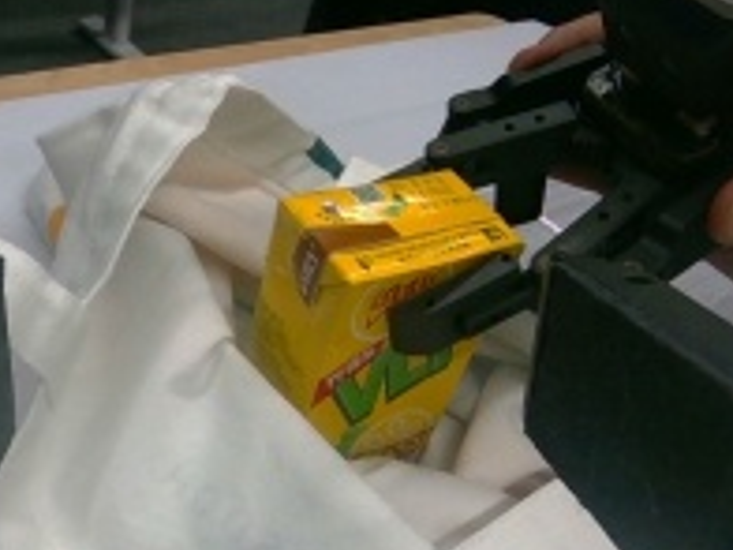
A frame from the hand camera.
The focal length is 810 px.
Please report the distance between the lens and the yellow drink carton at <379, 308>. Roughly 23.9 cm.
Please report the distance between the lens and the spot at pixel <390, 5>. Roughly 163.5 cm.
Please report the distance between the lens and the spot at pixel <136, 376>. Roughly 25.3 cm.
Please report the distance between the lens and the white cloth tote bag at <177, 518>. Roughly 22.9 cm.
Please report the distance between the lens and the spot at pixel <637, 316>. Roughly 9.3 cm.
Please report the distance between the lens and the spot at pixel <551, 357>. Roughly 10.8 cm.
